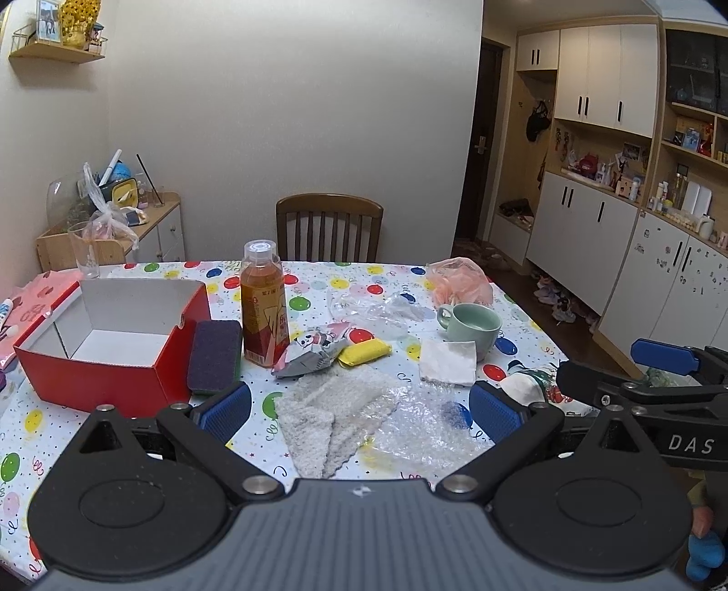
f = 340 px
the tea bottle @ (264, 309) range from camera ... 0.444 m
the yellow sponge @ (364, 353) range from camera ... 0.513 m
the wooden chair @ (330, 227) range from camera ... 1.438 m
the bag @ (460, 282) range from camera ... 0.641 m
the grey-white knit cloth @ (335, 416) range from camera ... 0.413 m
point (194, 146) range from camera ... 1.154 m
